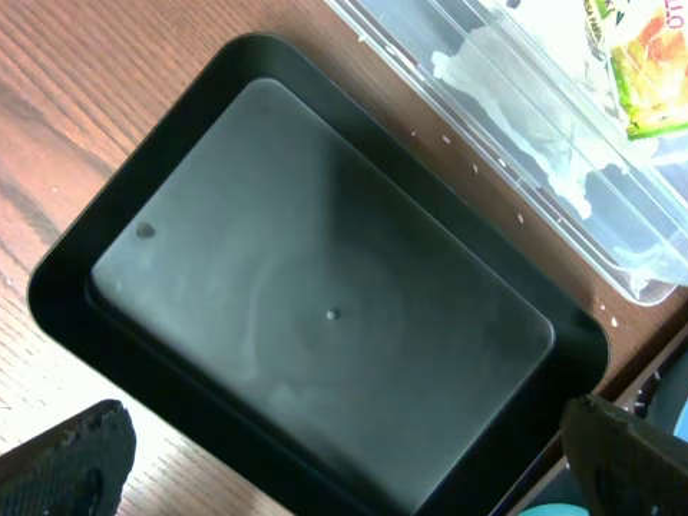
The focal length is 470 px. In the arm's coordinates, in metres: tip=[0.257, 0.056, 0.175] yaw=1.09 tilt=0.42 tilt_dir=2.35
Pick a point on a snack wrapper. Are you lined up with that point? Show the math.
Snack wrapper: at (654, 36)
Going straight down, the gripper lands at: (300, 299)
Offset right in the picture ≈ 0.177 m
Offset up in the picture ≈ 0.141 m
Picture right, in the arm's axes = (cos(yaw), sin(yaw)) = (cos(1.09), sin(1.09)) = (0.462, 0.887)
Picture up, in the arm's axes = (-sin(yaw), cos(yaw)) = (-0.887, 0.462)
Move = offset right × picture right + offset up × picture up = 0.177 × (0.462, 0.887) + 0.141 × (-0.887, 0.462) = (-0.043, 0.222) m
New position = tip + move = (0.257, 0.056) + (-0.043, 0.222) = (0.214, 0.278) m
Length of the move = √((-0.043)² + 0.222²) = 0.226 m
Lined up (within 0.02 m)? 0.226 ≥ 0.02, so no
